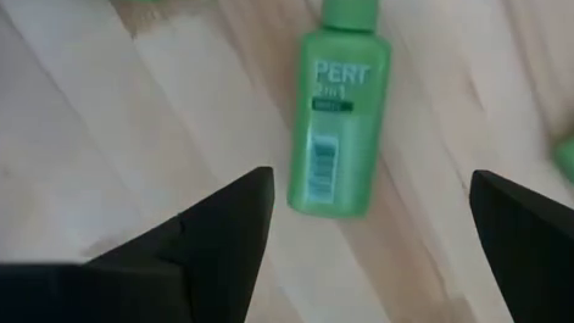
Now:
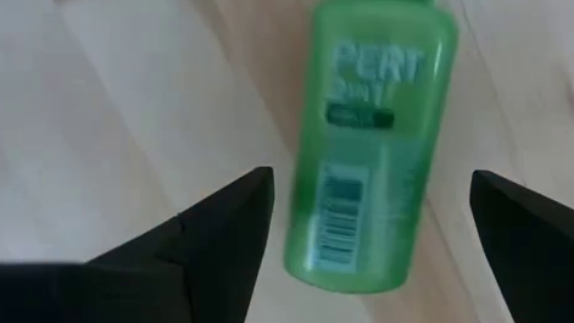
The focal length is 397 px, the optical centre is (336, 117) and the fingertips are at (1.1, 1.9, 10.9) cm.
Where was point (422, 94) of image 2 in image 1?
[370, 90]
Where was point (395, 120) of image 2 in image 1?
[354, 106]
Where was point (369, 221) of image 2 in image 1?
[341, 169]
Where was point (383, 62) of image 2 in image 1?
[344, 72]
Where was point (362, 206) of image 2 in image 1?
[335, 160]
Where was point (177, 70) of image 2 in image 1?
[212, 79]
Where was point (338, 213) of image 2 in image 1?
[320, 165]
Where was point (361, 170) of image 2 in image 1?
[334, 137]
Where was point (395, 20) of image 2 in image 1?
[351, 46]
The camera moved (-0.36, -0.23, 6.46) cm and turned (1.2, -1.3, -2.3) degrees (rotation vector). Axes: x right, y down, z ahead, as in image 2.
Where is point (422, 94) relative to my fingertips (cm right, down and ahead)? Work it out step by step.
Same point in image 1: (370, 90)
Lens distortion: small
Corrected for the turn = (370, 90) rotated by (-1.2, 1.3, 2.3) degrees = (380, 100)
Shift in x = 380 - 422 = -42 px
Pixels from centre = 380 - 336 = 44 px
Depth = (focal length * move right - pixels from centre * move ahead) / shift = (397 * (-0.36) - 44 * 6.46) / (-42) = (-142.92 - 284.24) / (-42) = -427.16 / (-42) = 10.2 cm
Right of the camera = (x - centre x) * depth / focal length = (422 - 336) * 10.2 / 397 = 2.2 cm
Down from the camera = (y - centre y) * depth / focal length = (94 - 117) * 10.2 / 397 = -0.6 cm
Offset = (right, down, depth) - fingertips = (2.2, -0.6, 10.2) - (1.1, 1.9, 10.9) = (1.1, -2.5, -0.7) cm
Between the fingers? no
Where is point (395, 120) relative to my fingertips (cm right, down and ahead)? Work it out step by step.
Same point in image 1: (354, 106)
Lens distortion: small
Corrected for the turn = (354, 106) rotated by (-1.2, 1.3, 2.3) degrees = (363, 115)
Shift in x = 363 - 395 = -32 px
Pixels from centre = 363 - 336 = 27 px
Depth = (focal length * move right - pixels from centre * move ahead) / shift = (397 * (-0.36) - 27 * 6.46) / (-32) = (-142.92 - 174.42) / (-32) = -317.34 / (-32) = 9.9 cm
Right of the camera = (x - centre x) * depth / focal length = (395 - 336) * 9.9 / 397 = 1.5 cm
Down from the camera = (y - centre y) * depth / focal length = (120 - 117) * 9.9 / 397 = 0.1 cm
Offset = (right, down, depth) - fingertips = (1.5, 0.1, 9.9) - (1.1, 1.9, 10.9) = (0.4, -1.8, -1.0) cm
Between the fingers? no
